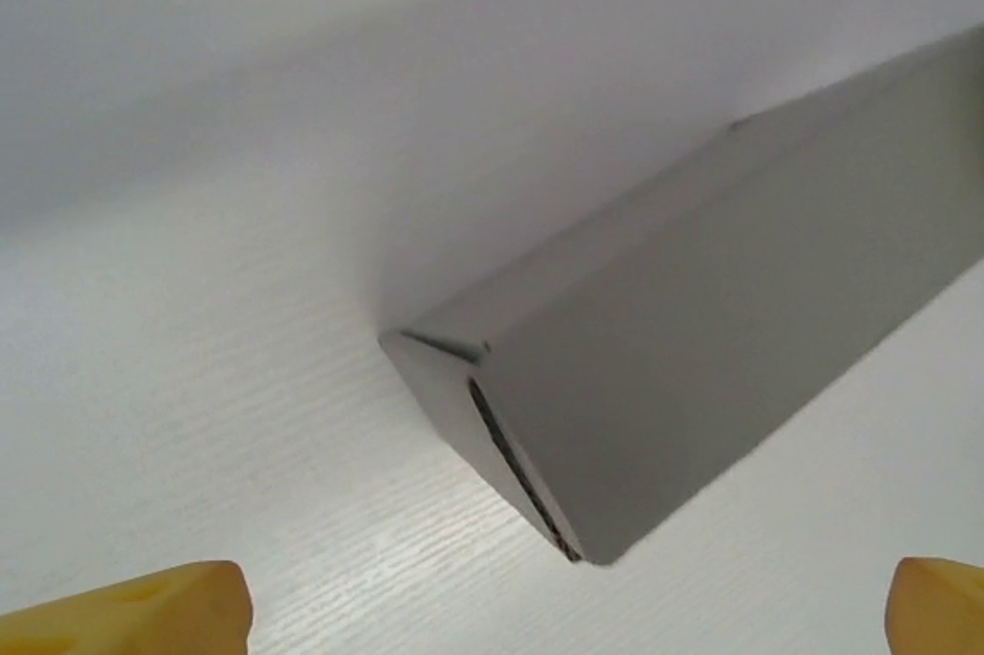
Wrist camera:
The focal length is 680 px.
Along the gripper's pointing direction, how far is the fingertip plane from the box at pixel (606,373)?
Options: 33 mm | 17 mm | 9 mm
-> 33 mm
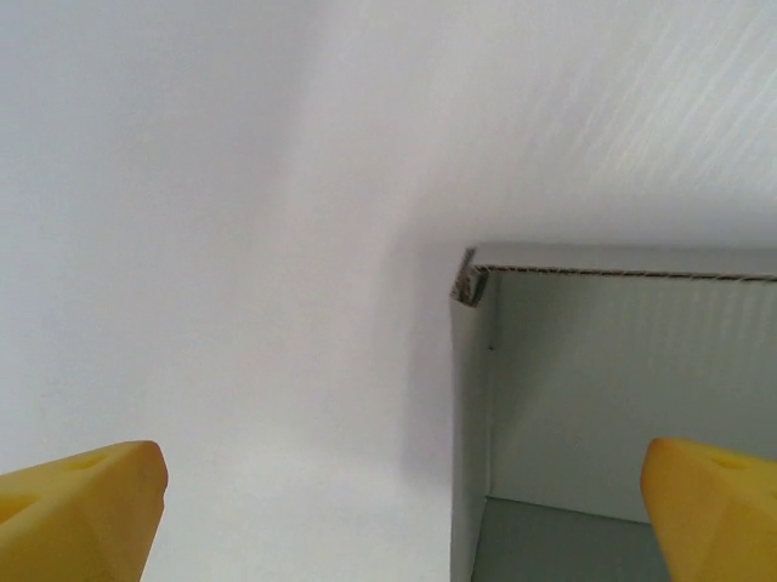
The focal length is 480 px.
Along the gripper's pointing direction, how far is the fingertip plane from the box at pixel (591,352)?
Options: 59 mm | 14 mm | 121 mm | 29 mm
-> 59 mm
